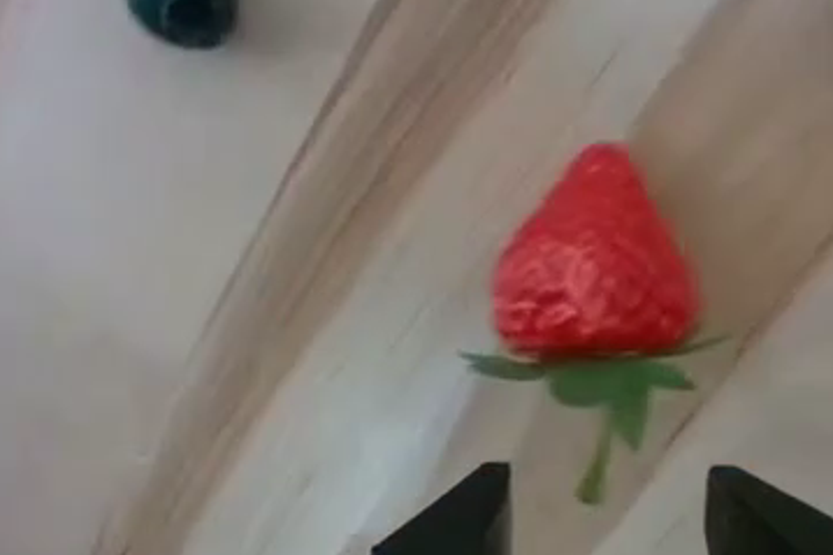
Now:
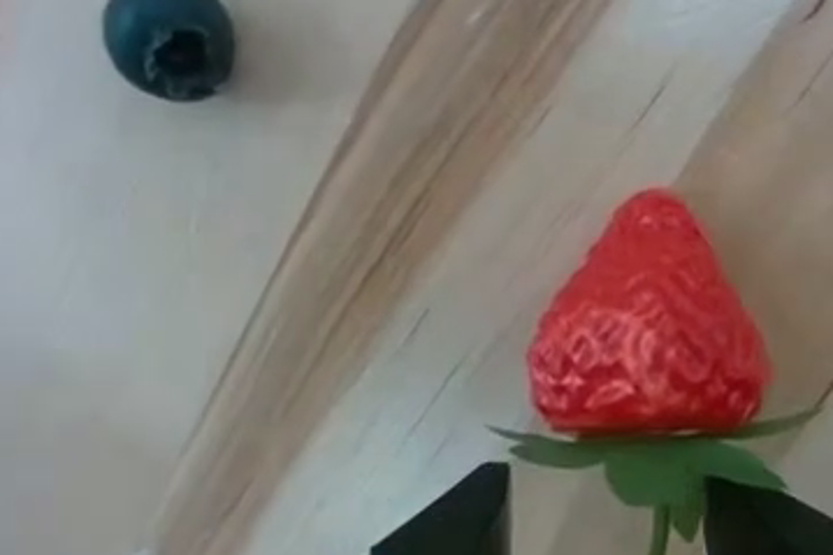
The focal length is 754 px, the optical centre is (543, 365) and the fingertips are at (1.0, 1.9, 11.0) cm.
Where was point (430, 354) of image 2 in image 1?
[407, 283]
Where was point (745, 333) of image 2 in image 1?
[676, 265]
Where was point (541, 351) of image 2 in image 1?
[501, 280]
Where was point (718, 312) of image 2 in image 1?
[651, 247]
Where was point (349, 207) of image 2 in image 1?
[336, 152]
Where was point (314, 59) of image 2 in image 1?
[307, 19]
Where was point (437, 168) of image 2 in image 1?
[415, 118]
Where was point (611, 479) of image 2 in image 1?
[559, 388]
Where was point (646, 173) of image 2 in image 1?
[600, 126]
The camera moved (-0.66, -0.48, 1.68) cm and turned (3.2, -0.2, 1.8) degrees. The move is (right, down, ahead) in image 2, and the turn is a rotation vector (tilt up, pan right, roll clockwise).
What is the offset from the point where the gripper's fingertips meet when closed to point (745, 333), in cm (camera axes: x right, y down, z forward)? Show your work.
Same point in image 1: (676, 265)
Lens distortion: small
With the camera's turn undone = (676, 265) rotated by (-3.2, 0.2, -1.8) degrees = (675, 303)
Shift in x = 675 - 745 = -70 px
Pixels from centre = 675 - 543 = 132 px
Depth = (focal length * move right - pixels from centre * move ahead) / shift = (754 * (-0.66) - 132 * 1.68) / (-70) = (-497.64 - 221.76) / (-70) = -719.4 / (-70) = 10.3 cm
Right of the camera = (x - centre x) * depth / focal length = (745 - 543) * 10.3 / 754 = 2.8 cm
Down from the camera = (y - centre y) * depth / focal length = (333 - 365) * 10.3 / 754 = -0.4 cm
Offset = (right, down, depth) - fingertips = (2.8, -0.4, 10.3) - (1.0, 1.9, 11.0) = (1.8, -2.3, -0.7) cm
Between the fingers? no
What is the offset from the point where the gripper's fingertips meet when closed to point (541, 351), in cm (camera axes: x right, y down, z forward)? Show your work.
Same point in image 1: (501, 280)
Lens distortion: small
With the camera's turn undone = (501, 280) rotated by (-3.2, 0.2, -1.8) degrees = (502, 324)
Shift in x = 502 - 541 = -39 px
Pixels from centre = 502 - 543 = -41 px
Depth = (focal length * move right - pixels from centre * move ahead) / shift = (754 * (-0.66) - (-41) * 1.68) / (-39) = (-497.64 - (-68.88)) / (-39) = -428.76 / (-39) = 11.0 cm
Right of the camera = (x - centre x) * depth / focal length = (541 - 543) * 11.0 / 754 = 0.0 cm
Down from the camera = (y - centre y) * depth / focal length = (351 - 365) * 11.0 / 754 = -0.2 cm
Offset = (right, down, depth) - fingertips = (0.0, -0.2, 11.0) - (1.0, 1.9, 11.0) = (-1.0, -2.1, 0.0) cm
Between the fingers? no
